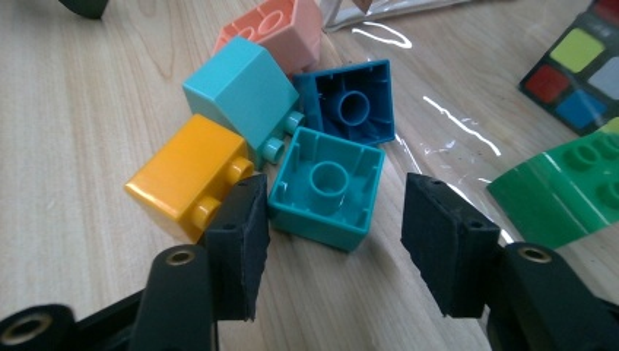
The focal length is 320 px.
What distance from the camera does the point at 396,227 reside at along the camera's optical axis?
12.1cm

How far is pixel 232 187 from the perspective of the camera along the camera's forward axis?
0.291ft

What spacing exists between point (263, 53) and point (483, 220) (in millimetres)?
89

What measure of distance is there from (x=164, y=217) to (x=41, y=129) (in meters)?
0.087

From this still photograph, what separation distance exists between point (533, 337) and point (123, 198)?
0.125m

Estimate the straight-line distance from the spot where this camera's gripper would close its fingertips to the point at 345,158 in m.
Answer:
0.013

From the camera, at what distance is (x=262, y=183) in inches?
3.37

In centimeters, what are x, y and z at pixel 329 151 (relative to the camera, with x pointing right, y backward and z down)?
(0.7, -11.3, -0.9)

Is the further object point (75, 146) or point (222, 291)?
point (75, 146)

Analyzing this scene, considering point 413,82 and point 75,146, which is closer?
point 75,146

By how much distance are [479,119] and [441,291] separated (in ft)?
0.344

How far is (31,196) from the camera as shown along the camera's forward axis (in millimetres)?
115

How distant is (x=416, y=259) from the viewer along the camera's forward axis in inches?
3.45

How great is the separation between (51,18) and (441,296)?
0.704 feet

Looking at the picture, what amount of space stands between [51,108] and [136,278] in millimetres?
87

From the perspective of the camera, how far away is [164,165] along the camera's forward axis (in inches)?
3.55

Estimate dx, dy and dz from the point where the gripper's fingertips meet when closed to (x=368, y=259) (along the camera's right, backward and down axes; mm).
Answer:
(13, -2, 23)

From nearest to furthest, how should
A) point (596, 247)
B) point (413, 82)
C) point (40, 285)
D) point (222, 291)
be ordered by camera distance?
point (222, 291), point (40, 285), point (596, 247), point (413, 82)

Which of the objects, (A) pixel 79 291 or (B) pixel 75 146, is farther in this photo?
(B) pixel 75 146

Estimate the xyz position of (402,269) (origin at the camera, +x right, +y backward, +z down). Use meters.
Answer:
(0.033, -0.113, 0.034)

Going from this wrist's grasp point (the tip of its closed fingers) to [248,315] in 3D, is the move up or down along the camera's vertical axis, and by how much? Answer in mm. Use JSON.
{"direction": "down", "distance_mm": 23}

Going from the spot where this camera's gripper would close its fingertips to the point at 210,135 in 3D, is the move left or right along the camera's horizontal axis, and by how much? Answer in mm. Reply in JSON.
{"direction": "left", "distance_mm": 39}

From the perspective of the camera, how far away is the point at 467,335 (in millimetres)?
104

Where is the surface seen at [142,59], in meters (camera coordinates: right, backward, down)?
(-0.081, -0.153, -0.056)

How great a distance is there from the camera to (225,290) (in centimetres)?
6.6

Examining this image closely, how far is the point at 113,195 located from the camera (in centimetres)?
11.8

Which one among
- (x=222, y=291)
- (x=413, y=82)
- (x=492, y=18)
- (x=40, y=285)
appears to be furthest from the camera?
(x=492, y=18)
